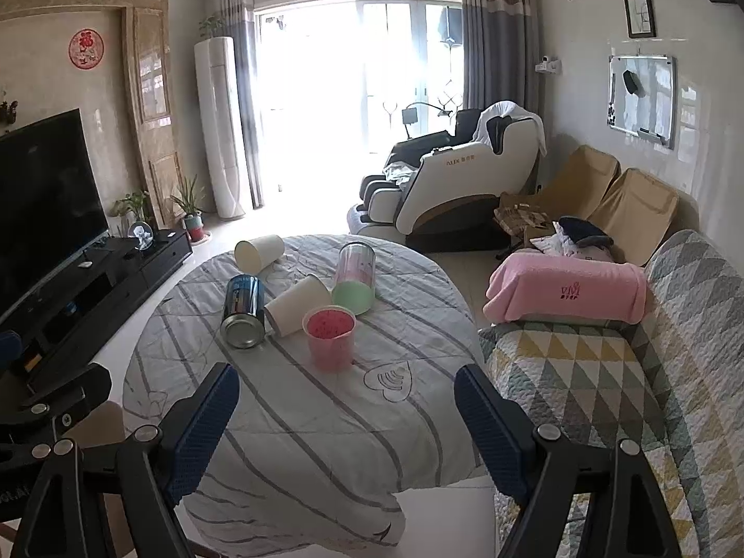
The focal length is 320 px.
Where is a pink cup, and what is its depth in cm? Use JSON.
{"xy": [329, 327], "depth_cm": 42.6}
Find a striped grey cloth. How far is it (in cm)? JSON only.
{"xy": [314, 455], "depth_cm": 30.8}
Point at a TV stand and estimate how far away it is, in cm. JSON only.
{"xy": [116, 289], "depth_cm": 151.1}
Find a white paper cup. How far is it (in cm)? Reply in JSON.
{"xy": [253, 254], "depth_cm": 58.8}
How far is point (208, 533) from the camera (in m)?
0.367
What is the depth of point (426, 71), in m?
2.398
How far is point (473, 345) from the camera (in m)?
0.446
